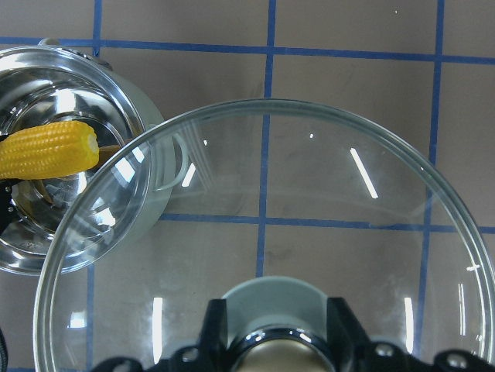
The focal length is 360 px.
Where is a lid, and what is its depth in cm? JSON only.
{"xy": [299, 190], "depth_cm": 49.3}
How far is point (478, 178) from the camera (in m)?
0.508
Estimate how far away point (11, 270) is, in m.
0.388
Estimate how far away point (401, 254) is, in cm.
50.3
